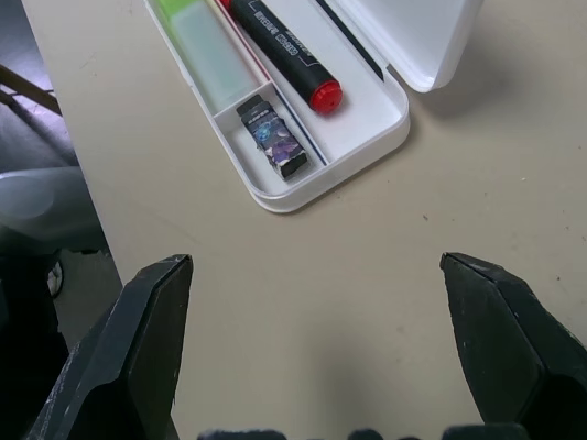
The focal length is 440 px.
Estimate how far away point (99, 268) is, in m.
1.145
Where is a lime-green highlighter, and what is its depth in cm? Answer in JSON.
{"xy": [220, 74], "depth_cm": 24.0}
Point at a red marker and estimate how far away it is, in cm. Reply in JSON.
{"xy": [308, 77], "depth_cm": 21.3}
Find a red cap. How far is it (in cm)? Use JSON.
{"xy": [326, 99], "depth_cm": 21.1}
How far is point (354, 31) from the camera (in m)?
0.219
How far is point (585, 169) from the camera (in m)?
0.179
